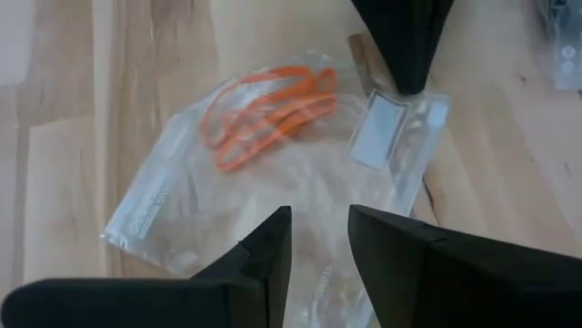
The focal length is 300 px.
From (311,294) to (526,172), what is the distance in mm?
145

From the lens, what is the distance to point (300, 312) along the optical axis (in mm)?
157

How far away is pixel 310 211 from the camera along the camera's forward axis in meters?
0.172

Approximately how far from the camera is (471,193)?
0.171 metres

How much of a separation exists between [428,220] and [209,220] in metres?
0.127

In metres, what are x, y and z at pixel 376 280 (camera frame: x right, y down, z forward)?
(0.022, 0.030, 0.077)

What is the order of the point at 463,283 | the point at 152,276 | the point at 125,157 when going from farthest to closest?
the point at 125,157 > the point at 152,276 > the point at 463,283

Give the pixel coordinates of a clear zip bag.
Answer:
(300, 173)

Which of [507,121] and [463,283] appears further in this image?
[507,121]

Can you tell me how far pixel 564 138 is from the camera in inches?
7.02

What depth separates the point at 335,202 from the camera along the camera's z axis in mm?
173

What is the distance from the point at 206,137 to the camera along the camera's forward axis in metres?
0.188

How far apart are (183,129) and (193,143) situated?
12 mm

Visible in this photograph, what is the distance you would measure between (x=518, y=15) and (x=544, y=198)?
0.425ft

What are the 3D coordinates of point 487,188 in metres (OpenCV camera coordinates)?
(0.114, 0.013, 0.172)

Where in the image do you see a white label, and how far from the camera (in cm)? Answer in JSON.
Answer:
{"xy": [380, 128], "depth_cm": 18.5}

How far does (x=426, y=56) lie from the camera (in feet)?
0.594

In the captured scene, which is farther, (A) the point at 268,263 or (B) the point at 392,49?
(B) the point at 392,49

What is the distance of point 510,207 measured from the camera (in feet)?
0.550
